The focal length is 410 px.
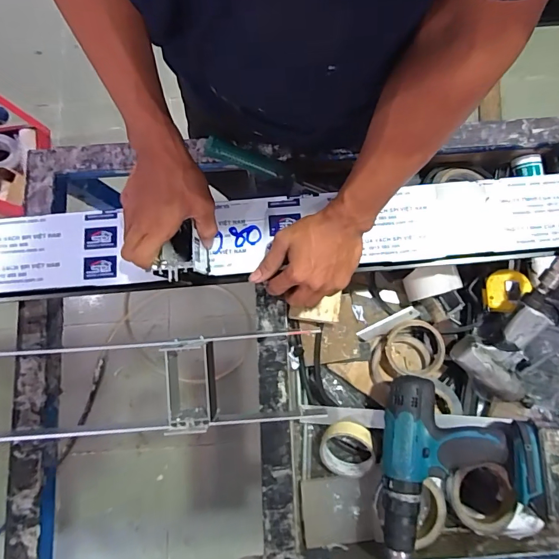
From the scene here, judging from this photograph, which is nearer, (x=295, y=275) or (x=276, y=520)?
(x=295, y=275)

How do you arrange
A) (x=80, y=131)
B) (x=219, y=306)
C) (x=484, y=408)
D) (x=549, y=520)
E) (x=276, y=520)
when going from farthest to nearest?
(x=80, y=131), (x=219, y=306), (x=484, y=408), (x=276, y=520), (x=549, y=520)

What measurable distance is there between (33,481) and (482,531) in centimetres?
63.2

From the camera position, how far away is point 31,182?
2.116ft

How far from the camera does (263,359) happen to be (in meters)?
0.59

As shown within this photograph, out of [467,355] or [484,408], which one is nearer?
[467,355]

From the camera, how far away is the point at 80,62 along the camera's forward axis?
5.010 ft

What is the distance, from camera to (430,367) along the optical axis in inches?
25.15

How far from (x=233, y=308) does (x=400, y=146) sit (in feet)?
3.50

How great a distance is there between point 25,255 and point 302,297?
373mm

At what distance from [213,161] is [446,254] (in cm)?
37.2

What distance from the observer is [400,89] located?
0.34 meters

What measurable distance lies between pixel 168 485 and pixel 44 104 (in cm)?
137.1

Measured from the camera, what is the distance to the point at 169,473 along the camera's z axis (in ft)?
4.46

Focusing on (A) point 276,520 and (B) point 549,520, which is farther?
(A) point 276,520

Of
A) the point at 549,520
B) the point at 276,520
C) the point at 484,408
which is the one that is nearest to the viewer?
the point at 549,520

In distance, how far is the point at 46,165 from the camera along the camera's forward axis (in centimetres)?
64.8

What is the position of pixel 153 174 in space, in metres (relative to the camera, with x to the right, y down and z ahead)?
(-0.139, -0.120, 0.471)

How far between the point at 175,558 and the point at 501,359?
1.21 metres

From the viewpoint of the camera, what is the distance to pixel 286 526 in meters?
0.56

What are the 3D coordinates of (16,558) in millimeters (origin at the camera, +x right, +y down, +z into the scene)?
(-329, 350, 595)

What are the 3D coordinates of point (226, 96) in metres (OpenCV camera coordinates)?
(-0.062, -0.221, 0.485)

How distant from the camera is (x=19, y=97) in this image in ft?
5.30
